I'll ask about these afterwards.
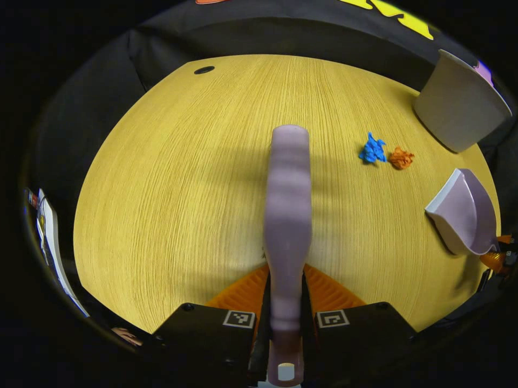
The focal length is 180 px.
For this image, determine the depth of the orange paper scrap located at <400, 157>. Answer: 16 cm
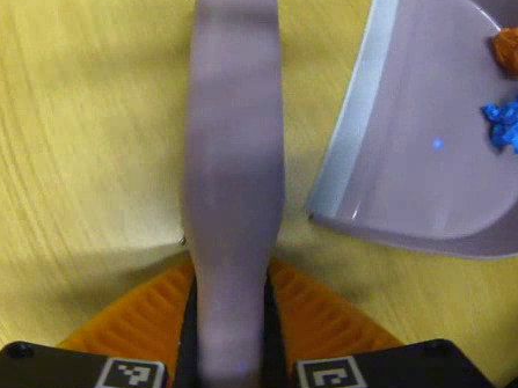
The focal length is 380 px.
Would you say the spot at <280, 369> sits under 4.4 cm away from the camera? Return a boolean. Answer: False
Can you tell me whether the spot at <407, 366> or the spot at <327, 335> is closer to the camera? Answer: The spot at <407, 366>
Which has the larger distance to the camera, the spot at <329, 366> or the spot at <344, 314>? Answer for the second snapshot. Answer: The spot at <344, 314>
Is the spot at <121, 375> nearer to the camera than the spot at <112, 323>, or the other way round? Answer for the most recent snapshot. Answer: The spot at <121, 375>
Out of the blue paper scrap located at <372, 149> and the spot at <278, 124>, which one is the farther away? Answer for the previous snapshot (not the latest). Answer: The spot at <278, 124>
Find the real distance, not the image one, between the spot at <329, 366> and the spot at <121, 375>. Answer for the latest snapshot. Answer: 5 cm
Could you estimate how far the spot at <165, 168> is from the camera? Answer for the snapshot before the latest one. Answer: 20 cm
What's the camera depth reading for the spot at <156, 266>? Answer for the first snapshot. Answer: 15 cm
